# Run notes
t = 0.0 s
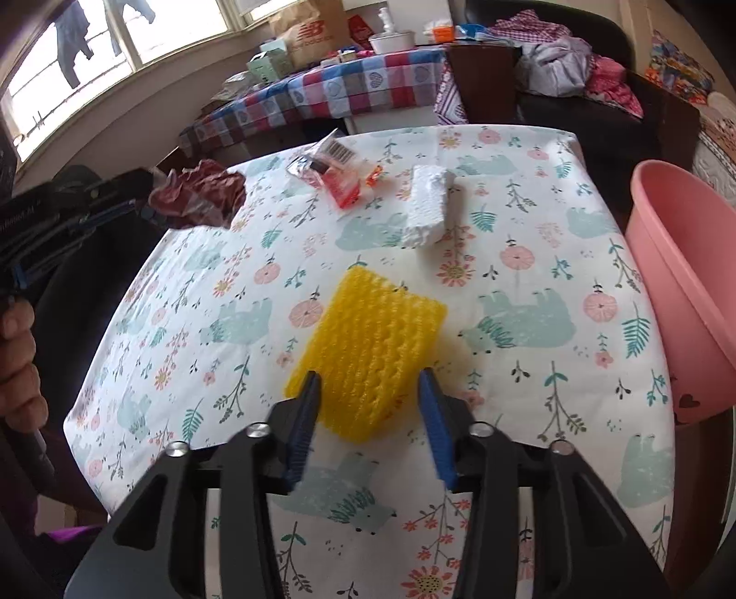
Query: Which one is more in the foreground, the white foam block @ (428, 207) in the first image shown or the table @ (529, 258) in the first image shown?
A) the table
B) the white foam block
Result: A) the table
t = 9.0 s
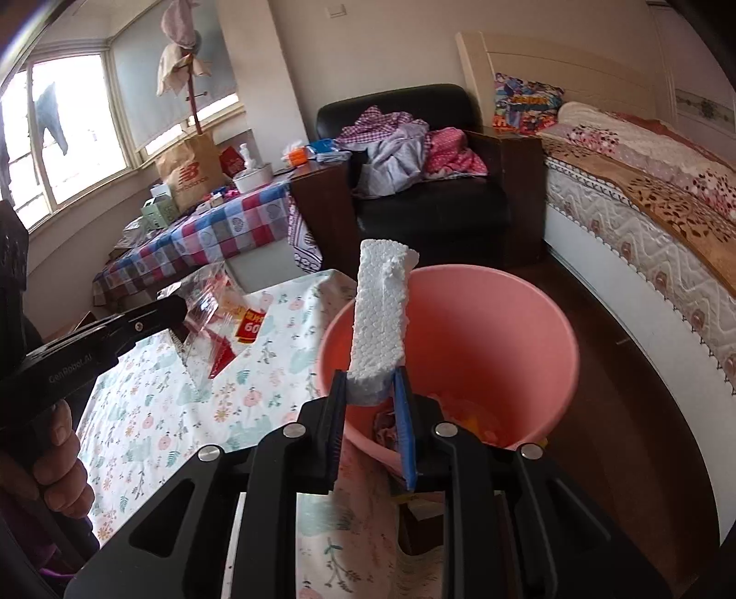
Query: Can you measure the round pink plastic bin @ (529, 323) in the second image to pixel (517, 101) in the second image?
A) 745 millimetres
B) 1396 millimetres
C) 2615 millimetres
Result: B) 1396 millimetres
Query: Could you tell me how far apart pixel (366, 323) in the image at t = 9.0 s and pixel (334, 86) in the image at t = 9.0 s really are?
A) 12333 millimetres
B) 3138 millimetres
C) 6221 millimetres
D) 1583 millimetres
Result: D) 1583 millimetres
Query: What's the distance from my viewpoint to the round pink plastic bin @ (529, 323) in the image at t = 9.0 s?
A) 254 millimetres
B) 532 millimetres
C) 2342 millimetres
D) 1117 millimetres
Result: A) 254 millimetres
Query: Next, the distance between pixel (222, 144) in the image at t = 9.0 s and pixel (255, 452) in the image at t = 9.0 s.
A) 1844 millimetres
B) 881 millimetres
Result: A) 1844 millimetres
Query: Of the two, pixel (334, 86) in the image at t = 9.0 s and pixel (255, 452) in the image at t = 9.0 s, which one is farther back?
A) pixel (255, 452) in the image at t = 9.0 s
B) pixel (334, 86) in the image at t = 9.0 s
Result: B) pixel (334, 86) in the image at t = 9.0 s
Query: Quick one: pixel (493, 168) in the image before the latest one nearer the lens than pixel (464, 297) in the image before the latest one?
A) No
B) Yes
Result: A) No
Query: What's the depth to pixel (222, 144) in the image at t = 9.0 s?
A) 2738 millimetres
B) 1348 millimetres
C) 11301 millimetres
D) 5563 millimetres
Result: B) 1348 millimetres
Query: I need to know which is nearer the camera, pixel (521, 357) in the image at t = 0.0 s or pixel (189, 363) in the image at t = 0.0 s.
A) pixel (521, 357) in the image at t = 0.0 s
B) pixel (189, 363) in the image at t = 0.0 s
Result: A) pixel (521, 357) in the image at t = 0.0 s
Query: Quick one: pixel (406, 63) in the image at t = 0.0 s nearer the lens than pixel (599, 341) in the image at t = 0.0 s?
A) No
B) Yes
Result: A) No
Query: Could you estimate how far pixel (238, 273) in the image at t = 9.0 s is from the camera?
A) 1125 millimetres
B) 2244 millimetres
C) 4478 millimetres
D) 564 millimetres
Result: A) 1125 millimetres
